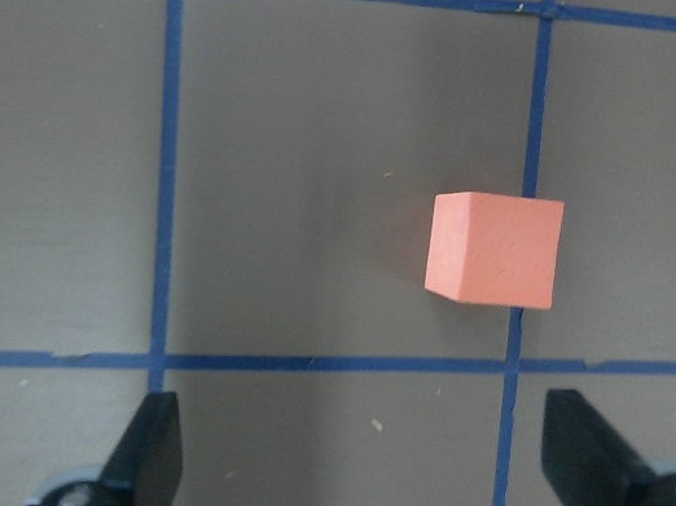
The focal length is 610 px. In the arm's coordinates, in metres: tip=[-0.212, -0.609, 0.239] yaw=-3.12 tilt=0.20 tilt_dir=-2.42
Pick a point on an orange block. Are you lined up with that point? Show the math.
Orange block: pixel (494, 242)
Going straight down, the gripper lands at: (285, 292)
Gap right in the image: about 0.115 m
Gap up in the image: about 0.034 m
Image right, in the arm's axes = (cos(yaw), sin(yaw)) = (cos(-3.12), sin(-3.12)) = (-1.000, -0.022)
Image up, in the arm's axes = (-sin(yaw), cos(yaw)) = (0.022, -1.000)
Move = gap right * image right + gap up * image up = 0.115 * (-1.000, -0.022) + 0.034 * (0.022, -1.000) = (-0.114, -0.037) m
Goal = tip + move = (-0.212, -0.609) + (-0.114, -0.037) = (-0.326, -0.646) m
Distance to move = sqrt((-0.114)^2 + (-0.037)^2) = 0.120 m
Lined up (within 0.02 m)? 0.120 >= 0.02, so no
